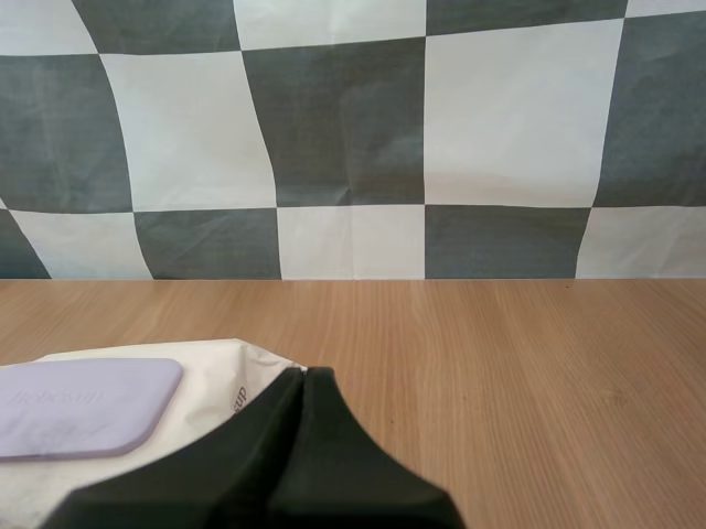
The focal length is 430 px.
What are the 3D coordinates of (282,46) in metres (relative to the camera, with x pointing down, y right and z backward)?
(-0.187, -0.061, -0.357)

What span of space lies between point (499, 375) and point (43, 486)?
28.6 centimetres

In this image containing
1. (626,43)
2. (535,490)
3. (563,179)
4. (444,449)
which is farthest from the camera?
(563,179)

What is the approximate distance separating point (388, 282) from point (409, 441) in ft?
0.668

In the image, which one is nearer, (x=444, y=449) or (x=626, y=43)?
(x=444, y=449)

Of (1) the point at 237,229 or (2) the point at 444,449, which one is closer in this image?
(2) the point at 444,449

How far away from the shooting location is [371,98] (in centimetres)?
37.6

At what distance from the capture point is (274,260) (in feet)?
1.550

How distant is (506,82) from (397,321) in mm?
229

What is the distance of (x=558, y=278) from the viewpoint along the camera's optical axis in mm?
448

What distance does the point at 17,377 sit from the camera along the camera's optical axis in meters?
0.237

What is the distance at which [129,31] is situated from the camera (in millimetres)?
374

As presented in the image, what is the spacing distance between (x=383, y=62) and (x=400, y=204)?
0.441ft

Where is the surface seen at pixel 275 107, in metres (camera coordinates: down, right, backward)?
(-0.148, -0.073, -0.389)

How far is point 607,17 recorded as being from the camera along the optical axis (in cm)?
33.3

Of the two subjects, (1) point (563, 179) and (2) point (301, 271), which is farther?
(2) point (301, 271)

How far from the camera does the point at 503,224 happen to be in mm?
426

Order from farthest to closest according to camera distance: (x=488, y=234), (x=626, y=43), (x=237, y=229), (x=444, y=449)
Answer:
(x=237, y=229)
(x=488, y=234)
(x=626, y=43)
(x=444, y=449)

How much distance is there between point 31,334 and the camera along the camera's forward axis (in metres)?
0.403

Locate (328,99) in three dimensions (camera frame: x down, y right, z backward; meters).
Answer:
(-0.151, -0.024, -0.380)

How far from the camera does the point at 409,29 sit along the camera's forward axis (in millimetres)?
342

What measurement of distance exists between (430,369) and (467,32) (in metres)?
0.273

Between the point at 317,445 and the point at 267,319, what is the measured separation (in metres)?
0.347
